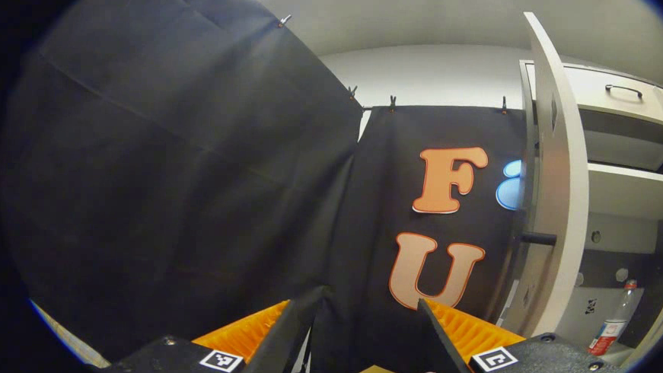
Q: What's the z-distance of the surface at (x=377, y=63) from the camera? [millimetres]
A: 1722 mm.
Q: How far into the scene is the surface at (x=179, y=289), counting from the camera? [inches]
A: 18.5 in.
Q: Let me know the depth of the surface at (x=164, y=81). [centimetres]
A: 41.3 cm.
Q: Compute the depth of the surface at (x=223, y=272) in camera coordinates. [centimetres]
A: 58.9 cm.
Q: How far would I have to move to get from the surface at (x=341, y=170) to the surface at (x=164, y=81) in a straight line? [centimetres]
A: 79.5 cm.
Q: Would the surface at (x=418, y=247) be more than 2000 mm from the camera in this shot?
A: Nope.
